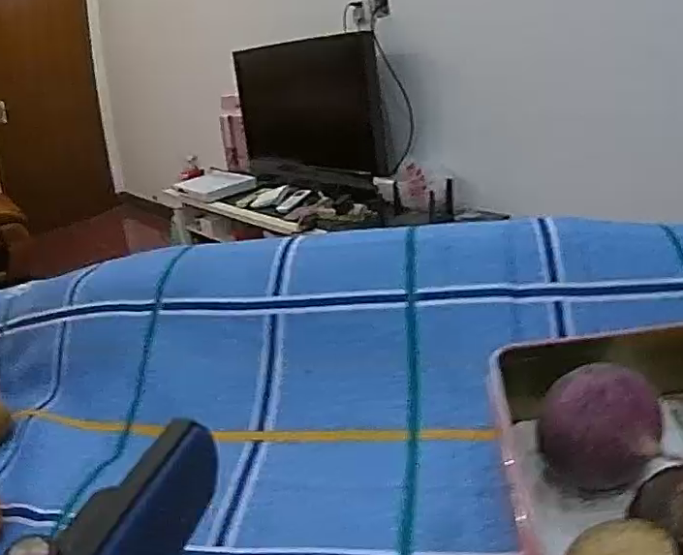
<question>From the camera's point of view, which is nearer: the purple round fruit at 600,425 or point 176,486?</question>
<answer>point 176,486</answer>
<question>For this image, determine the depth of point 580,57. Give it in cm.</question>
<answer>125.9 cm</answer>
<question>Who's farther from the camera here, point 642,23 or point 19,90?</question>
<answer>point 19,90</answer>
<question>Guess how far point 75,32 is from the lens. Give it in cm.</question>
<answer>386.3 cm</answer>
